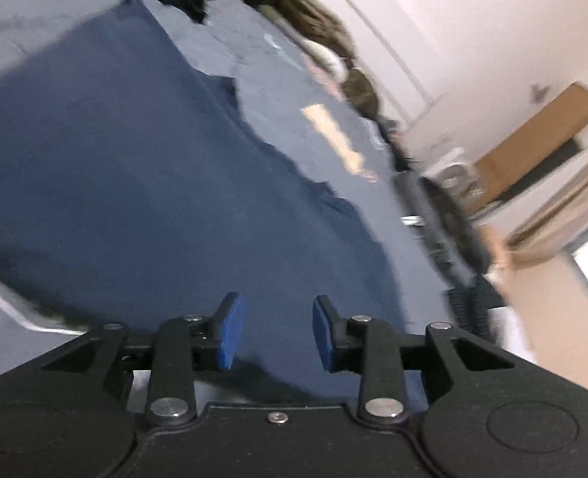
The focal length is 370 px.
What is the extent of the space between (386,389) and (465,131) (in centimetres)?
230.4

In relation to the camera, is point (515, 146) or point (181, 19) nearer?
point (181, 19)

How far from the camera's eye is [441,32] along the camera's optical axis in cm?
154.8

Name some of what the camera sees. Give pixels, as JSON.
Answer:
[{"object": "navy garment", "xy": [130, 204]}]

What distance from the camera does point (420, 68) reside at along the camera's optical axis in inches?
66.70

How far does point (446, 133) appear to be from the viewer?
6.563ft

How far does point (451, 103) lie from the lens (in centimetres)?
186.3

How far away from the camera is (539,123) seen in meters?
1.705

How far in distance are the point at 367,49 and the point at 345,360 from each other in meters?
1.790

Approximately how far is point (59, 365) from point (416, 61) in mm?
1970

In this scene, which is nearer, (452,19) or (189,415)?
(189,415)

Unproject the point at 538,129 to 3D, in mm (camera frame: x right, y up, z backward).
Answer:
(1413, 598, -1695)

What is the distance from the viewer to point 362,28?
150.0 centimetres

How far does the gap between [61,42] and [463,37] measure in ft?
6.463

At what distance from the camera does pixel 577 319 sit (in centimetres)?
132.8

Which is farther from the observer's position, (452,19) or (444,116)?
(444,116)

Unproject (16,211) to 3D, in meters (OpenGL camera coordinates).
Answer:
(-0.136, 0.011, -0.142)

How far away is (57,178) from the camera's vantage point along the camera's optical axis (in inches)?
6.68
